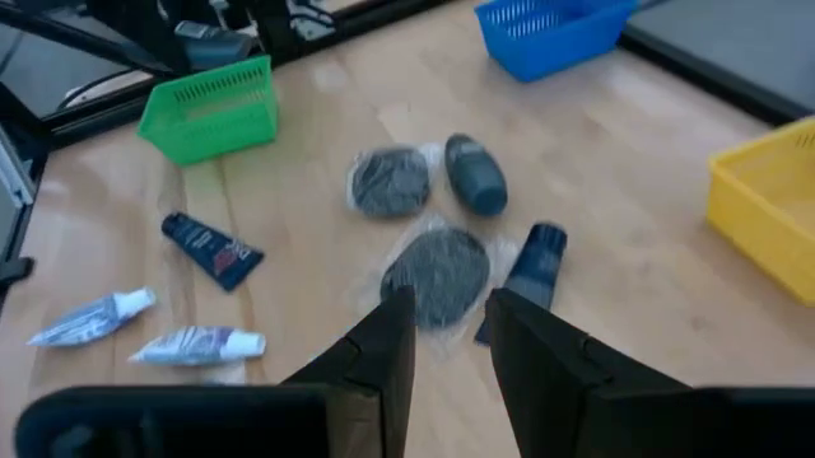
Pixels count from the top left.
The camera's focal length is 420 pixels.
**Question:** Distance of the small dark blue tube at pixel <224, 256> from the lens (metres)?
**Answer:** 0.375

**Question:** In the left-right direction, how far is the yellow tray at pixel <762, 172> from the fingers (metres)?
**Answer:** right by 0.258

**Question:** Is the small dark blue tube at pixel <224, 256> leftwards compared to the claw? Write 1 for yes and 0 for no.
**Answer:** 1

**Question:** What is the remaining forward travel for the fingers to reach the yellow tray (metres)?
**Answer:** 0.215

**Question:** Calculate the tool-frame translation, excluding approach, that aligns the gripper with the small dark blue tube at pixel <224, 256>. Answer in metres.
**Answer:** left by 0.180, down by 0.095

